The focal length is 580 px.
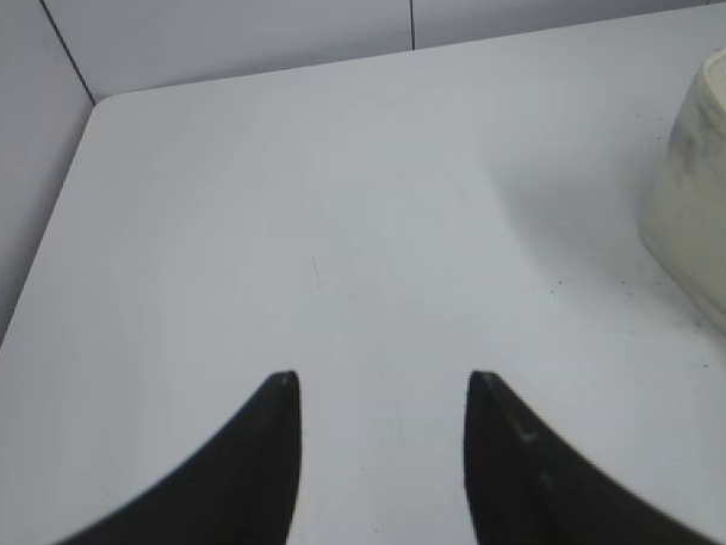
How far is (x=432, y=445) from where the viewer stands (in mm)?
354

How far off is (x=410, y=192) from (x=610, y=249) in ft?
0.539

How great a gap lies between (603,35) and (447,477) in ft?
1.678

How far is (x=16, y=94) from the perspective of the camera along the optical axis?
1.703ft

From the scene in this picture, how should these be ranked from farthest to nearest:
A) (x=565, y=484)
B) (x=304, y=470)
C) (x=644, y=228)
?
(x=644, y=228) → (x=304, y=470) → (x=565, y=484)

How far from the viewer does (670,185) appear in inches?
14.82

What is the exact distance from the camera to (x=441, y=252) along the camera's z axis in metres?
0.451

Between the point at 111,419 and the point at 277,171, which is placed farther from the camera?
the point at 277,171

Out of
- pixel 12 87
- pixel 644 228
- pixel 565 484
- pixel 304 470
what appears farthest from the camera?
pixel 12 87

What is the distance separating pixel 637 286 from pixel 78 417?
1.274ft

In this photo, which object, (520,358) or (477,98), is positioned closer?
(520,358)

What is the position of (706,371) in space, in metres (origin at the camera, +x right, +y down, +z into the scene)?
(0.213, 0.061, 0.368)

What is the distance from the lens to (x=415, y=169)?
515 millimetres

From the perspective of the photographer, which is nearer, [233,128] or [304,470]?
[304,470]

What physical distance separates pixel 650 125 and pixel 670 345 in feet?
0.762

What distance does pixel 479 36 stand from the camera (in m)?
0.678

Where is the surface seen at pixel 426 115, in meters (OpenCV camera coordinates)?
(0.061, -0.153, 0.566)

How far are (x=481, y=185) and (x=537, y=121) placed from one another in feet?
0.336

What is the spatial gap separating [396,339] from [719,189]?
0.215 meters

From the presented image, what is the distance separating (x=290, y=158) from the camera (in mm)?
544

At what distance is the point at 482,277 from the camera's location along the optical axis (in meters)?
0.432

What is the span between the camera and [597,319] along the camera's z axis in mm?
400

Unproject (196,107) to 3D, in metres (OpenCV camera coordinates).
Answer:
(-0.175, -0.173, 0.615)
